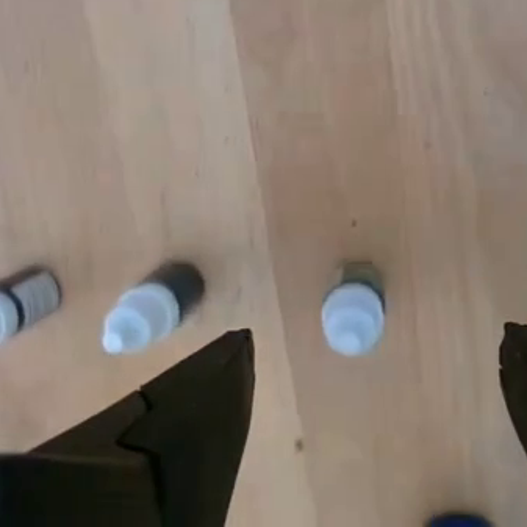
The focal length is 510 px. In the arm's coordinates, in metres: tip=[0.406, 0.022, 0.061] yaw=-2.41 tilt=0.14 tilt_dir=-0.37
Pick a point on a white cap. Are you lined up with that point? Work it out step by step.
White cap: pixel (351, 308)
Where the gripper would land: (371, 298)
Gap right in the picture: about -0.006 m
Gap up in the picture: about -0.002 m
Picture right, in the arm's axes = (cos(yaw), sin(yaw)) = (cos(-2.41), sin(-2.41)) = (-0.744, -0.668)
Picture up, in the arm's axes = (-sin(yaw), cos(yaw)) = (0.668, -0.744)
Move = gap right * picture right + gap up * picture up = -0.006 * (-0.744, -0.668) + (-0.002) * (0.668, -0.744) = (0.003, 0.005) m
New position = tip + move = (0.406, 0.022) + (0.003, 0.005) = (0.409, 0.027) m
Length of the move = sqrt(0.003^2 + 0.005^2) = 0.006 m
Lined up (within 0.02 m)? 0.006 < 0.02, so yes
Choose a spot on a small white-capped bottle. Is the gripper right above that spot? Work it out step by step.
Small white-capped bottle: pixel (3, 308)
Where the gripper would land: (371, 298)
Gap right in the picture: about -0.114 m
Gap up in the picture: about -0.008 m
Picture right, in the arm's axes = (cos(yaw), sin(yaw)) = (cos(-2.41), sin(-2.41)) = (-0.744, -0.668)
Picture up, in the arm's axes = (-sin(yaw), cos(yaw)) = (0.668, -0.744)
Move = gap right * picture right + gap up * picture up = -0.114 * (-0.744, -0.668) + (-0.008) * (0.668, -0.744) = (0.079, 0.082) m
New position = tip + move = (0.406, 0.022) + (0.079, 0.082) = (0.485, 0.104) m
Length of the move = sqrt(0.079^2 + 0.082^2) = 0.114 m
Lined up (within 0.02 m)? 0.114 >= 0.02, so no
